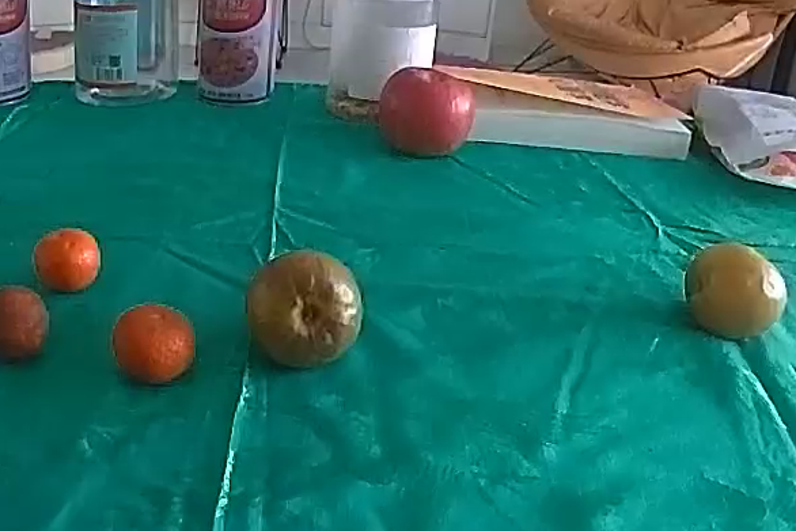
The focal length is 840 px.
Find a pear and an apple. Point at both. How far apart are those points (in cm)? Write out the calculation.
Pear: at (303, 307), depth ≈ 32.8 cm
Apple: at (425, 110), depth ≈ 55.7 cm
Gap across the image ≈ 15.2 cm
Depth gap = 55.7 - 32.8 = 22.9 cm
Distance = √(gap across the image² + depth gap²) = √(15.2² + 22.9²) = 27.5 cm
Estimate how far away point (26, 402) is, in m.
0.299
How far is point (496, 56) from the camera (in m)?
2.984
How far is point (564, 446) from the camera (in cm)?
32.8
